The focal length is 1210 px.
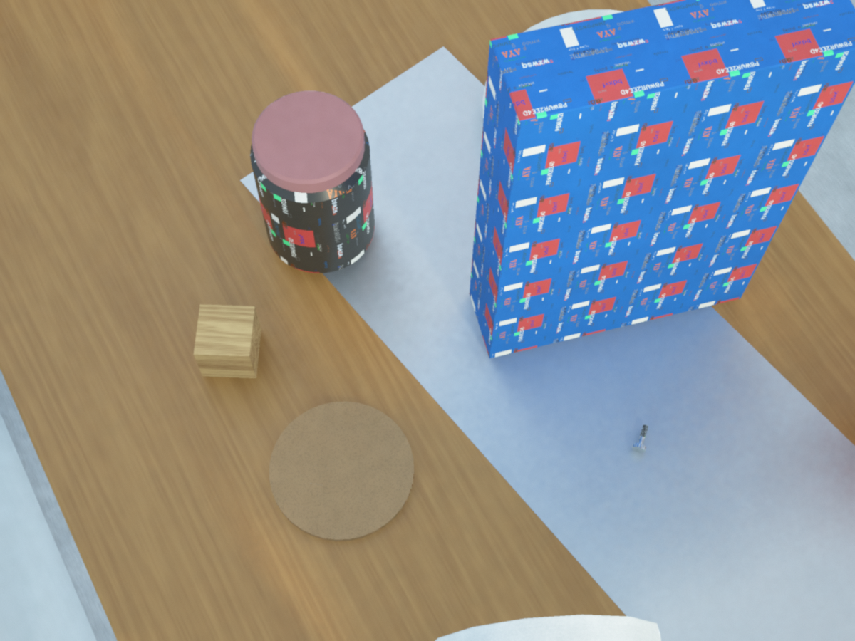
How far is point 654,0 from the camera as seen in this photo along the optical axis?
2.198m

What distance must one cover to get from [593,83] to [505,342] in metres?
0.274

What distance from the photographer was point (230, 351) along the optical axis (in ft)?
2.739

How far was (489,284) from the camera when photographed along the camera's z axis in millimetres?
802

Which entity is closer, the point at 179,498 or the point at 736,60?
the point at 736,60

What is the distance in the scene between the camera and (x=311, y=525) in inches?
32.17

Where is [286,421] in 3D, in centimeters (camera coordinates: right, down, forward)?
(-10.0, 7.2, 85.4)

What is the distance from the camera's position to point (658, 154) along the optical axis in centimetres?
67.6

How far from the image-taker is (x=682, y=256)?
0.804m

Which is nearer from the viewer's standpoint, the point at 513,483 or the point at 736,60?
the point at 736,60

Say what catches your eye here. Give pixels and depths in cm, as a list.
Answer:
- coaster [341, 471]: 83.4 cm
- box [646, 159]: 67.7 cm

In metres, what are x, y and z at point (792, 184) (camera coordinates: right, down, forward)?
(0.227, -0.084, 0.752)

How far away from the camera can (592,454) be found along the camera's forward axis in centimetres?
84.4

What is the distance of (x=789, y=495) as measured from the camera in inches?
32.75

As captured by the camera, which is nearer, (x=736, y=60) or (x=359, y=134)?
(x=736, y=60)

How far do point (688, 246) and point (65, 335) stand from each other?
0.449 metres

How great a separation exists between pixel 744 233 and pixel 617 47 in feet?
0.714

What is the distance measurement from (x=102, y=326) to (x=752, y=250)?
0.467 m
